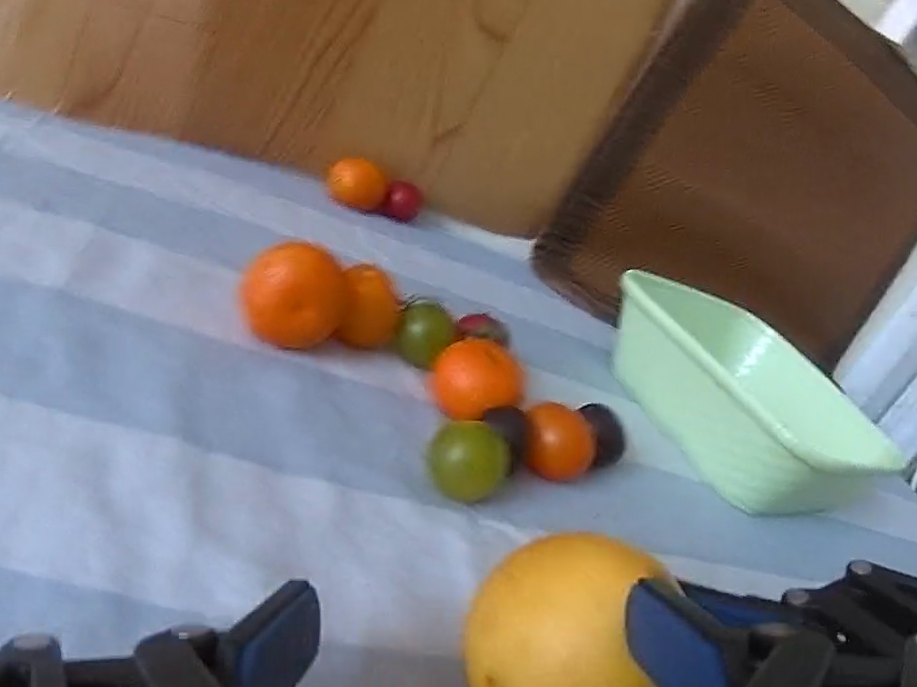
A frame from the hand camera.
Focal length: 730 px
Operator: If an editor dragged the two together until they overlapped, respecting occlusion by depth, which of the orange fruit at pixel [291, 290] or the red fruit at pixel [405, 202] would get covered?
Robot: The red fruit.
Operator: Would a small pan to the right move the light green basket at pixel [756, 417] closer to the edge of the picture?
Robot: No.
